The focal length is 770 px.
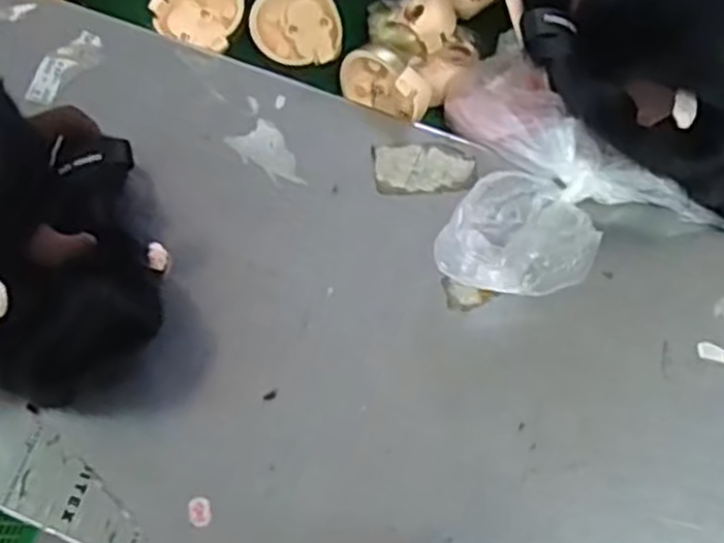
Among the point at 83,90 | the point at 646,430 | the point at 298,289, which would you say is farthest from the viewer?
the point at 83,90

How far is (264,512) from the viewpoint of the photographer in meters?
0.33

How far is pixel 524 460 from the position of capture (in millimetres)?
320

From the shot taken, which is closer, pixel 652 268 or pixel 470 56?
pixel 652 268

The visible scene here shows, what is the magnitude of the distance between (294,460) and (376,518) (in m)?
0.04

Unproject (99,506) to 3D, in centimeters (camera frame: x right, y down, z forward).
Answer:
(-11.3, 10.3, 33.4)

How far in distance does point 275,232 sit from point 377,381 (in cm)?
8.8

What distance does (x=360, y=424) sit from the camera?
335 millimetres

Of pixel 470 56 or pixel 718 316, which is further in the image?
pixel 470 56

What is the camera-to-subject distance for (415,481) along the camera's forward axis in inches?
12.73

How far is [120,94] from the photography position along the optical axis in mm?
406

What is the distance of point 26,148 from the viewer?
319 mm

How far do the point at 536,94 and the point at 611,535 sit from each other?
0.21 metres

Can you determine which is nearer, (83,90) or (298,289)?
(298,289)

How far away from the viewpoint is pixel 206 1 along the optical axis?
0.44 meters

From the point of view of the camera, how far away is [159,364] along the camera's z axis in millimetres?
357

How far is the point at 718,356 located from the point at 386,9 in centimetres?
23.4

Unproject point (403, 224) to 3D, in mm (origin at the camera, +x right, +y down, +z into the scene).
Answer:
(21, -20, 367)

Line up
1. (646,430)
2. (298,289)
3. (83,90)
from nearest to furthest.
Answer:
(646,430), (298,289), (83,90)

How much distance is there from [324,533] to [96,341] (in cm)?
12.2

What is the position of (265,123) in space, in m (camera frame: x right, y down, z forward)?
(-0.046, -0.071, 0.392)

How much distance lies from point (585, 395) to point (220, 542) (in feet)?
0.55

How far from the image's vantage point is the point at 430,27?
1.321 feet
